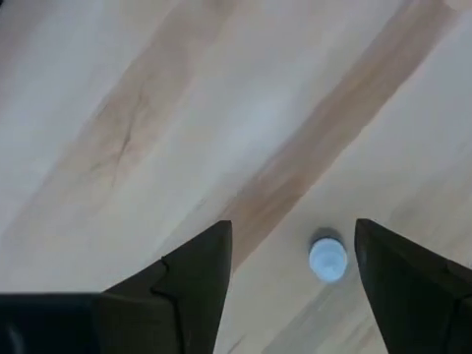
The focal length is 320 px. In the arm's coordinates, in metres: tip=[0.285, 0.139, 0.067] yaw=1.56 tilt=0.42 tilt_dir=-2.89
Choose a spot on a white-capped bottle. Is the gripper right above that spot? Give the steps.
White-capped bottle: pixel (328, 258)
Spot straight below the gripper: (300, 220)
Error right in the picture ~ 0.014 m
Error up in the picture ~ -0.018 m
Picture right, in the arm's axes = (cos(yaw), sin(yaw)) = (cos(1.56), sin(1.56)) = (0.011, 1.000)
Picture up, in the arm's axes = (-sin(yaw), cos(yaw)) = (-1.000, 0.011)
Move = error right * picture right + error up * picture up = 0.014 * (0.011, 1.000) + (-0.018) * (-1.000, 0.011) = (0.018, 0.014) m
New position = tip + move = (0.285, 0.139) + (0.018, 0.014) = (0.303, 0.153) m
Distance to move = sqrt(0.018**2 + 0.014**2) = 0.023 m
Lined up (within 0.02 m)? 0.023 >= 0.02, so no
